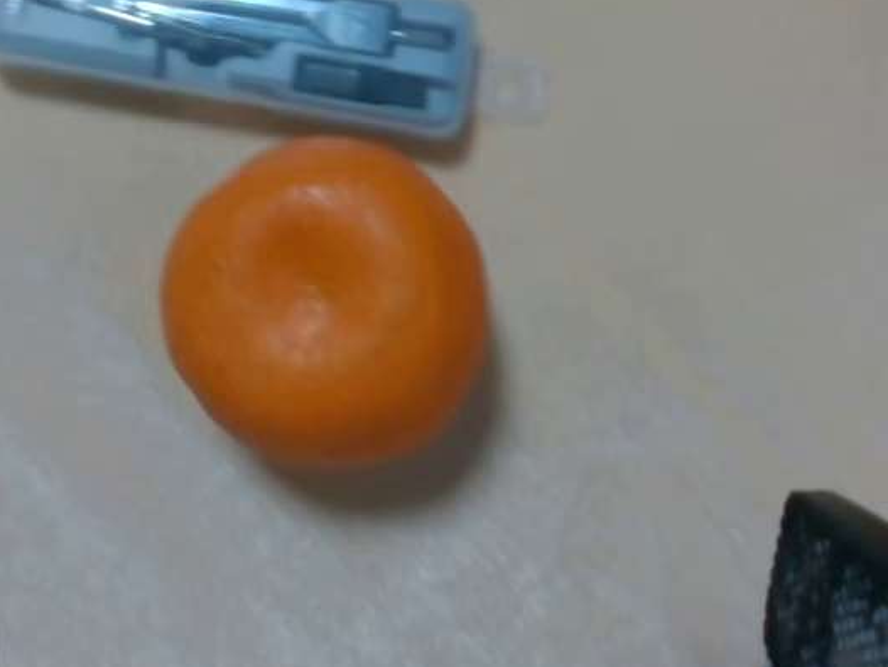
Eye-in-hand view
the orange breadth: 69 mm
